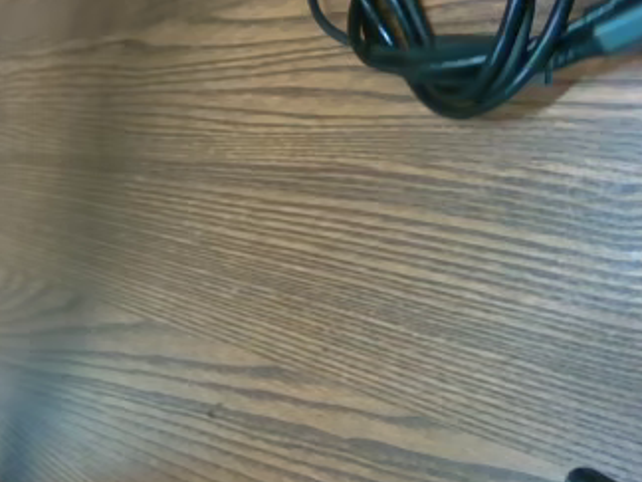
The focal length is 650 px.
Work out how far the point at 155,66 is from the point at 331,443. Measure in meters. Tell me briefly.

Roughly 0.219 metres.

Find the distance between the point at 579,459 and the point at 629,80. Measure in meters. Tell me briefly.

roughly 0.116 metres

Estimate how far from the lens the point at 579,459 is. Measure in meters. Tell me briefly.

I'd estimate 0.210 metres.

